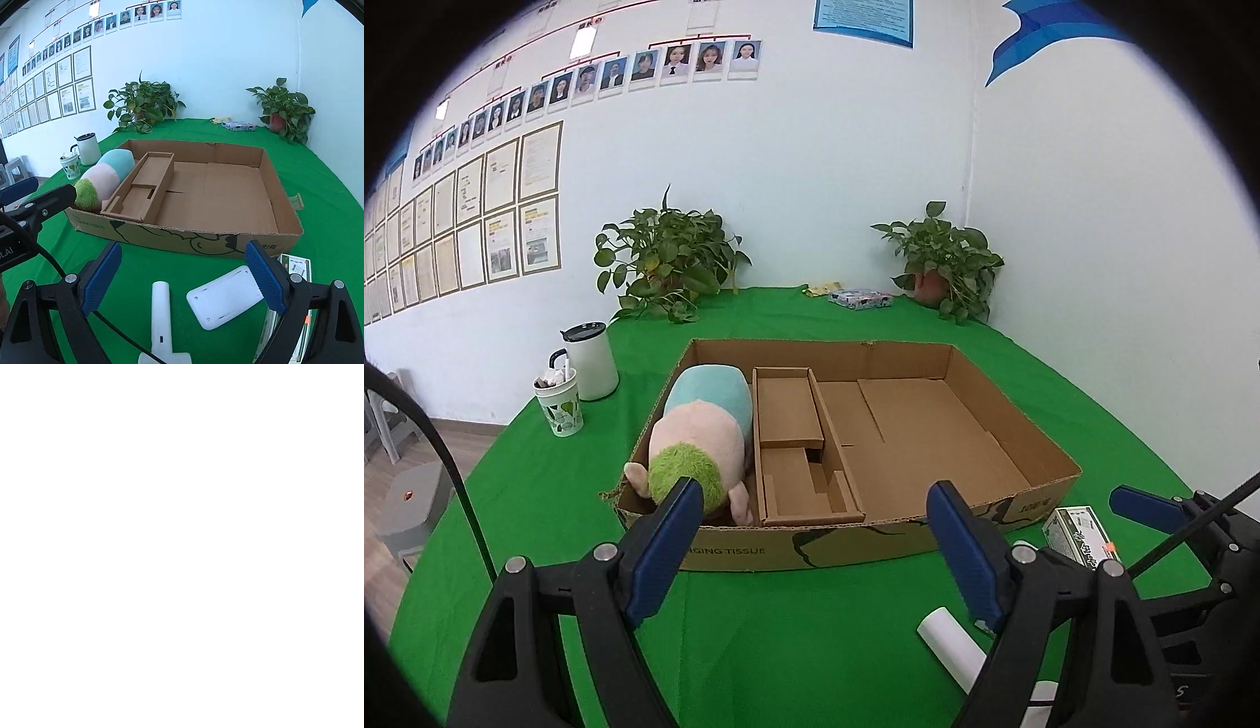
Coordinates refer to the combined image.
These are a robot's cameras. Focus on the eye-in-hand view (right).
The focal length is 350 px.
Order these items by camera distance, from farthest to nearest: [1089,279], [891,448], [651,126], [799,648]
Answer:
[651,126] > [1089,279] > [891,448] > [799,648]

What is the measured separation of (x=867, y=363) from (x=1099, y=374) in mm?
600

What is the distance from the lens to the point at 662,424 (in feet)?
0.91

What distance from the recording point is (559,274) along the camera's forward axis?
1.06 m

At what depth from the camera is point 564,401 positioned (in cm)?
36.6

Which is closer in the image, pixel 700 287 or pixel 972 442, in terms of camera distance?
pixel 972 442

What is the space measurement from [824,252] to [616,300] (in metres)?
0.83

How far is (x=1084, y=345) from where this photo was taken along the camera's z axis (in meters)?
0.66

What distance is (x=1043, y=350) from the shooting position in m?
0.82

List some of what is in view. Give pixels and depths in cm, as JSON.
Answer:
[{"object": "insert", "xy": [793, 448], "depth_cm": 35.6}, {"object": "plush", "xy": [700, 434], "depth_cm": 26.3}, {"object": "box", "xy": [812, 552], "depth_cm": 24.5}]

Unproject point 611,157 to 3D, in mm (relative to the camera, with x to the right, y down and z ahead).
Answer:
(-760, -859, 896)

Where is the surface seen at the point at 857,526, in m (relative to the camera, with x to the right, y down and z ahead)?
(0.031, 0.102, 0.234)

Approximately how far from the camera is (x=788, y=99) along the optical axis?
0.90 meters

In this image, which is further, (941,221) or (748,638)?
(941,221)

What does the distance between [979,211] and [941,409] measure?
98.3 centimetres

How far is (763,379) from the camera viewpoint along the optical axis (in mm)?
448

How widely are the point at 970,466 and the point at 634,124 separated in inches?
56.84

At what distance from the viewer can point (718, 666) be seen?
176 millimetres
